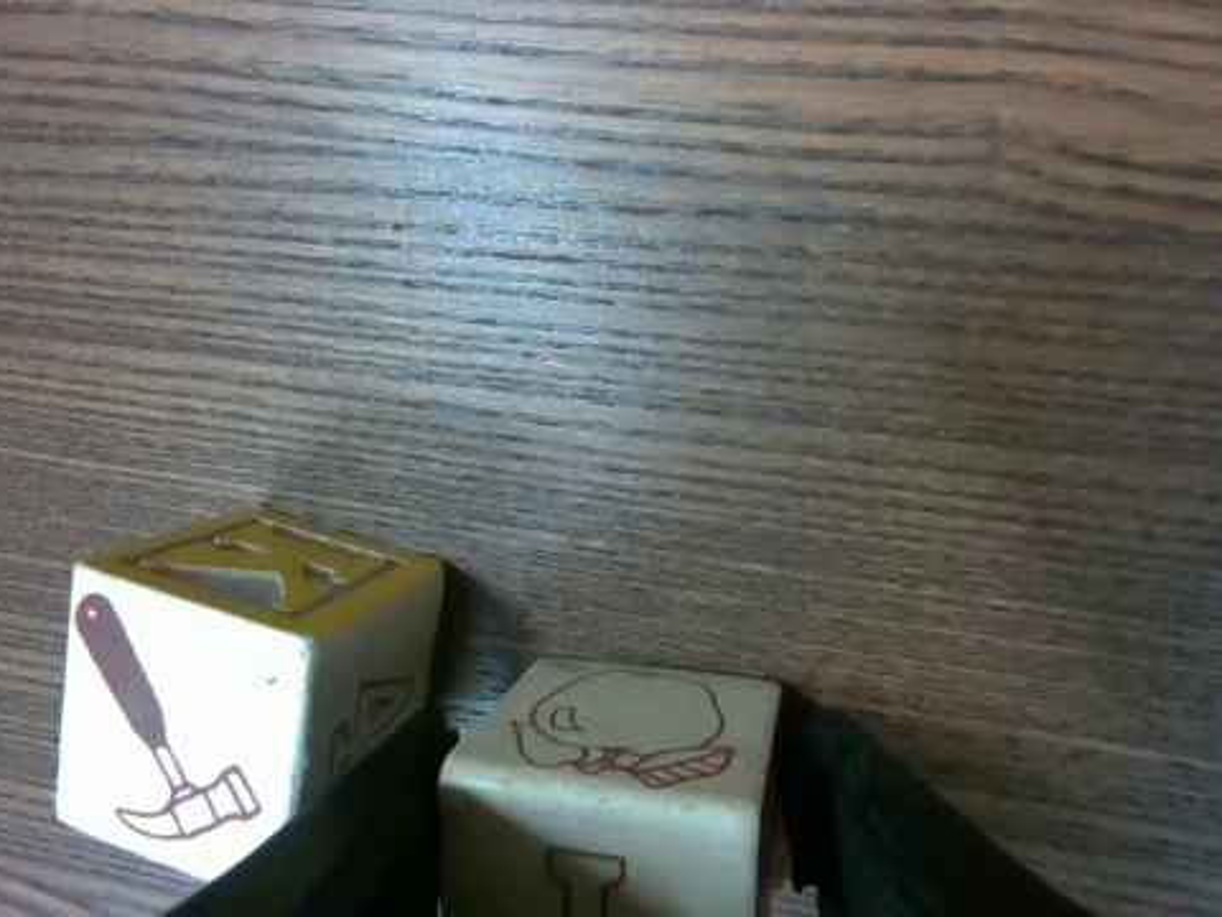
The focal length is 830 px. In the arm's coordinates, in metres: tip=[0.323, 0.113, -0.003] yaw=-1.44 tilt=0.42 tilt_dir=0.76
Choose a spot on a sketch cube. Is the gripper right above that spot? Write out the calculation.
Sketch cube: at (612, 778)
Where the gripper would land: (631, 753)
Error right in the image ≈ 0.003 m
Error up in the image ≈ 0.008 m, after correcting for the viewing angle (in raw pixels, the point is below the landing spot)
Image right, in the arm's axes = (cos(yaw), sin(yaw)) = (cos(-1.44), sin(-1.44)) = (0.130, -0.991)
Image up, in the arm's axes = (-sin(yaw), cos(yaw)) = (0.991, 0.130)
Move = error right × image right + error up × image up = 0.003 × (0.130, -0.991) + 0.008 × (0.991, 0.130) = (0.008, -0.002) m
Goal = tip + move = (0.323, 0.113) + (0.008, -0.002) = (0.331, 0.111) m
Length of the move = √(0.008² + (-0.002)²) = 0.008 m
Lined up (within 0.02 m)? 0.008 < 0.02, so yes
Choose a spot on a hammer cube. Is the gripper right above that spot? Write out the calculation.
Hammer cube: at (245, 711)
Where the gripper would land: (631, 753)
Error right in the image ≈ -0.034 m
Error up in the image ≈ 0.011 m
Image right, in the arm's axes = (cos(yaw), sin(yaw)) = (cos(-1.44), sin(-1.44)) = (0.130, -0.991)
Image up, in the arm's axes = (-sin(yaw), cos(yaw)) = (0.991, 0.130)
Move = error right × image right + error up × image up = -0.034 × (0.130, -0.991) + 0.011 × (0.991, 0.130) = (0.006, 0.035) m
Goal = tip + move = (0.323, 0.113) + (0.006, 0.035) = (0.329, 0.148) m
Length of the move = √(0.006² + 0.035²) = 0.036 m
Lined up (within 0.02 m)? 0.036 ≥ 0.02, so no
